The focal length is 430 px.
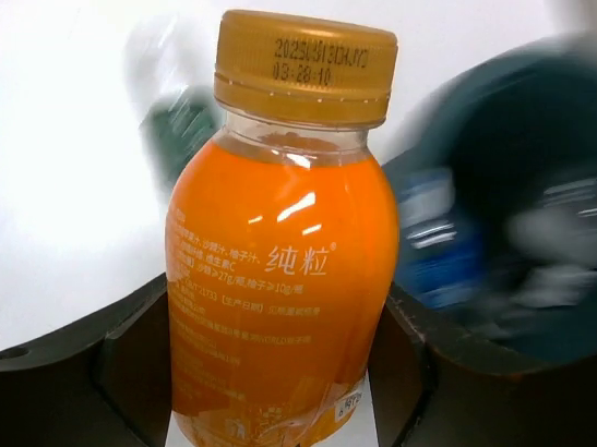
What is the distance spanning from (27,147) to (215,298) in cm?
32.8

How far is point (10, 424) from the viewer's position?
5.6 centimetres

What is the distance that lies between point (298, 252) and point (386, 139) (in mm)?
374

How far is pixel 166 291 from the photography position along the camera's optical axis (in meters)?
0.117

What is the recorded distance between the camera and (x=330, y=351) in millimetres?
99

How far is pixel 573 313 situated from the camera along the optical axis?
318 millimetres

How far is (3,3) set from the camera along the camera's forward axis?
13.38 inches

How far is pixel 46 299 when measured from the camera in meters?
0.335

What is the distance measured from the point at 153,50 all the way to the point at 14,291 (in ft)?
0.757

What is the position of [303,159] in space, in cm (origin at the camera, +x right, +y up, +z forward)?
(0.1, 1.3, 8.9)

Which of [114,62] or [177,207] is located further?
[114,62]

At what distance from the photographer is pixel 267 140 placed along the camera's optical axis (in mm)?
89

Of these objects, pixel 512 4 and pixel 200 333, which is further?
pixel 512 4

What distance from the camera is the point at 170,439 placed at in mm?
355

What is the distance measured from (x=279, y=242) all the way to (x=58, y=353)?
1.74 inches

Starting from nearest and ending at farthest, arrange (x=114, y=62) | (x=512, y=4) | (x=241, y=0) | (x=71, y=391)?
(x=71, y=391), (x=114, y=62), (x=241, y=0), (x=512, y=4)

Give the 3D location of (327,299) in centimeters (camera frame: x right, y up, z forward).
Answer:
(0.6, -1.6, 9.0)

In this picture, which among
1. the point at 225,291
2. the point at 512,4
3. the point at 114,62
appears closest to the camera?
the point at 225,291

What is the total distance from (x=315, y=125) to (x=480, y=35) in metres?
0.484

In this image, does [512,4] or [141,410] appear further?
[512,4]

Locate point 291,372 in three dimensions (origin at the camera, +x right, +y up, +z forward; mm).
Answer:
(-2, -34, 98)

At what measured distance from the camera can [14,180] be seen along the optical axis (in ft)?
1.097

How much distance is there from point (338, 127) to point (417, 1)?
447 mm
